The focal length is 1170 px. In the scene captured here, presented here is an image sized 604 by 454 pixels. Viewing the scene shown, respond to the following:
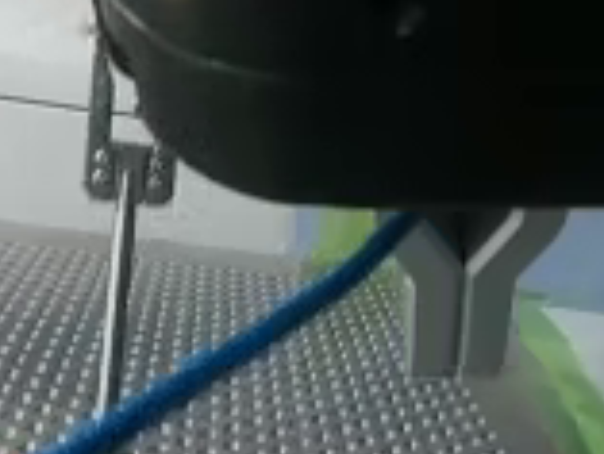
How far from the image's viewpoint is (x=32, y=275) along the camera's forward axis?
2.300 ft

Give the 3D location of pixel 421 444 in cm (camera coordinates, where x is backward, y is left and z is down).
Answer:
(-51.6, -5.3, 9.7)

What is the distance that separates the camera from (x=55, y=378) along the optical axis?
0.537 m

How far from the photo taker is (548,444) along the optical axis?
537 millimetres

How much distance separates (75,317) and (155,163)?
232mm

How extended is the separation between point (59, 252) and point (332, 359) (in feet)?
0.766

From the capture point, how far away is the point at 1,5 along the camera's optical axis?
4.856 feet

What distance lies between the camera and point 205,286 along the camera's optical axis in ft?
2.391

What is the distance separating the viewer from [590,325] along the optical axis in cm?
77.2

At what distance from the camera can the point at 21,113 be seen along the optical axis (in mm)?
1248

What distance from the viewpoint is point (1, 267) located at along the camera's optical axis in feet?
2.332

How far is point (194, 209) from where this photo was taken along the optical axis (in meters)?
1.158

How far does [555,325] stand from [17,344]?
0.354 m

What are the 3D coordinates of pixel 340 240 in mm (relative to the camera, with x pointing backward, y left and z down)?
(-871, -29, 10)

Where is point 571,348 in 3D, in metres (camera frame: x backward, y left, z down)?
(-0.704, -0.165, 0.074)

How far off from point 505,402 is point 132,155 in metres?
0.260
